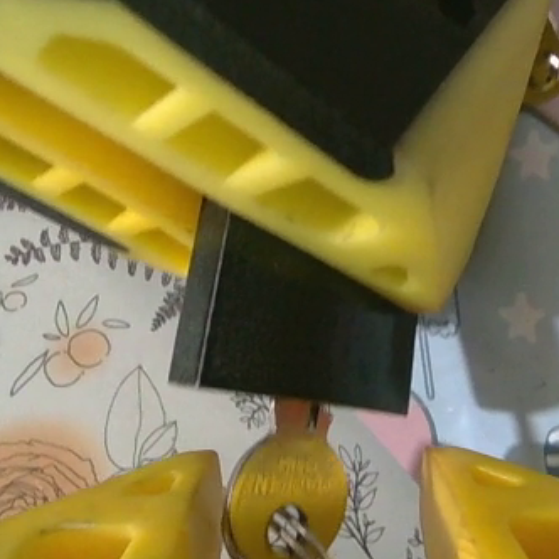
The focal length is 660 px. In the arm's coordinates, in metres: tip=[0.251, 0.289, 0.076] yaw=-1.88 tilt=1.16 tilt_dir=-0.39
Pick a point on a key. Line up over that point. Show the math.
Key: pixel (293, 472)
Going straight down, the gripper lands at: (323, 482)
Gap right in the picture: about -0.005 m
Gap up in the picture: about -0.003 m
Picture right, in the arm's axes = (cos(yaw), sin(yaw)) = (cos(-1.88), sin(-1.88)) = (-0.304, -0.953)
Picture up, in the arm's axes = (-sin(yaw), cos(yaw)) = (0.953, -0.304)
Move = gap right * picture right + gap up * picture up = -0.005 * (-0.304, -0.953) + (-0.003) * (0.953, -0.304) = (-0.001, 0.006) m
New position = tip + move = (0.251, 0.289) + (-0.001, 0.006) = (0.250, 0.295) m
Length of the move = sqrt((-0.001)^2 + 0.006^2) = 0.006 m
Already lined up (within 0.02 m)? 0.006 < 0.02, so yes
